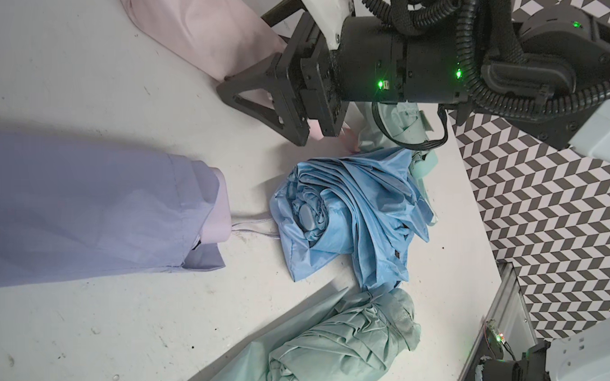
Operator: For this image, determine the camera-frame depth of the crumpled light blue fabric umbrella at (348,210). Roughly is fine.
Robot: About 281 millimetres.
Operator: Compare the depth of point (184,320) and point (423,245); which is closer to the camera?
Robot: Point (184,320) is in front.
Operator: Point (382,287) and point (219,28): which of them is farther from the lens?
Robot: I think point (382,287).
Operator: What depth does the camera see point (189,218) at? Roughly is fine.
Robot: Looks like 214 millimetres.
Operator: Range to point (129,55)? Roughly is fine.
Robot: Estimated at 262 millimetres.
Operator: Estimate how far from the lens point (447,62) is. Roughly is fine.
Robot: The camera is 214 millimetres from point (447,62).
